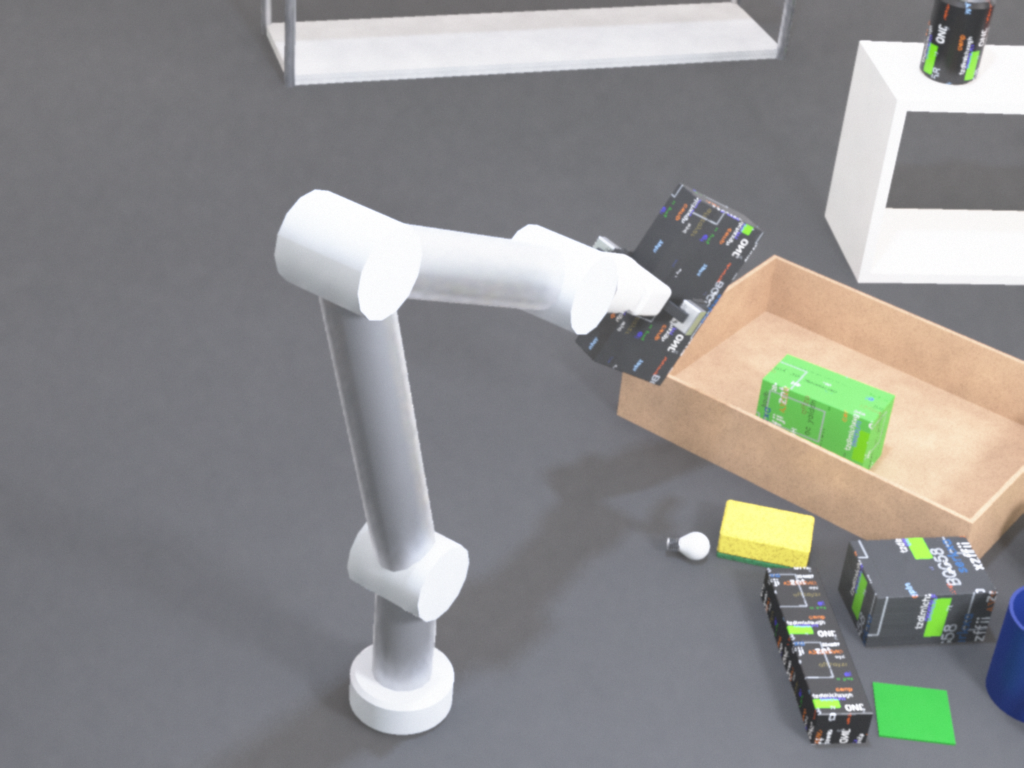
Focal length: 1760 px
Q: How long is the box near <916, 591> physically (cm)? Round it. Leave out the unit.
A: 14
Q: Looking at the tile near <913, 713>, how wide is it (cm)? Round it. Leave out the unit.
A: 6
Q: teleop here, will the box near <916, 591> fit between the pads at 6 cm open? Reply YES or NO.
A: NO.
